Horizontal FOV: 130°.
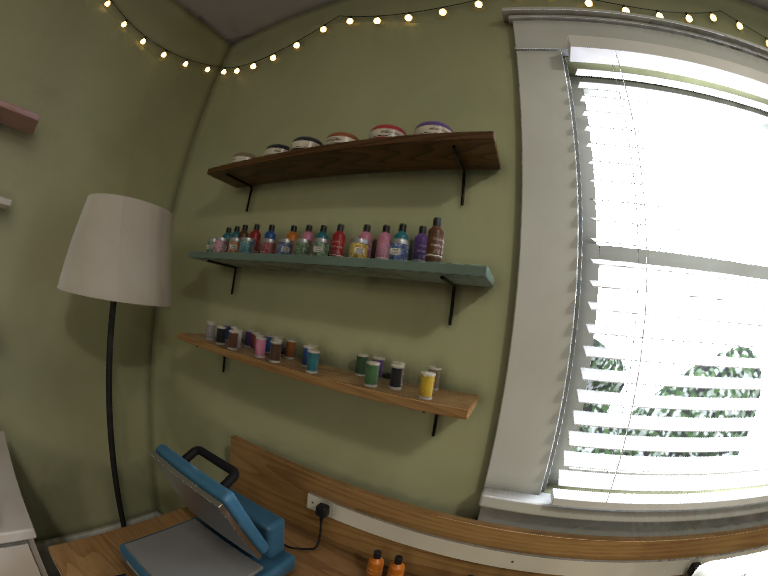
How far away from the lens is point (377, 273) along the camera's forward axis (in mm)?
722

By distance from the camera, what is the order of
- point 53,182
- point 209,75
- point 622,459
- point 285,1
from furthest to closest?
point 209,75 → point 285,1 → point 53,182 → point 622,459

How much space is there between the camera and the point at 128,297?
68.3 cm

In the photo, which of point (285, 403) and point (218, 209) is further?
point (218, 209)

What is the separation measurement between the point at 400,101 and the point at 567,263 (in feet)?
2.01

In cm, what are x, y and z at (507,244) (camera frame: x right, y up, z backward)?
(26.4, 9.3, -68.8)

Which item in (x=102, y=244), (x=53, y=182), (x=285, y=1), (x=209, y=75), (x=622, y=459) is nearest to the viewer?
(x=622, y=459)

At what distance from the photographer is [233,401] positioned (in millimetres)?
946

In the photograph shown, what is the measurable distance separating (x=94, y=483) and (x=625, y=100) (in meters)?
2.12

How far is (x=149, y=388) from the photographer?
3.809ft

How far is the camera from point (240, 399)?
935 mm

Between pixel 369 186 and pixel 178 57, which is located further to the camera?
pixel 178 57

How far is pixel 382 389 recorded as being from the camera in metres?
0.64

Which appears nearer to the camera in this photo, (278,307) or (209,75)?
(278,307)

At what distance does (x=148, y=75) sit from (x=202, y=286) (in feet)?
3.07

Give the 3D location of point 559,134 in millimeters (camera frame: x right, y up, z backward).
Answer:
(397, 347, -641)

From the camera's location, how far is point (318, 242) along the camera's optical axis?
0.74 metres

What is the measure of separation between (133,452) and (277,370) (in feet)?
3.43

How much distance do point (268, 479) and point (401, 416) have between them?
40.6cm

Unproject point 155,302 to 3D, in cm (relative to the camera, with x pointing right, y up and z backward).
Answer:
(-61.4, -3.9, -76.7)

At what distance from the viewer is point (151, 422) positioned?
1150mm

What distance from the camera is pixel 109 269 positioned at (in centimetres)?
64.8

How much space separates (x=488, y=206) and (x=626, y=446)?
22.88 inches
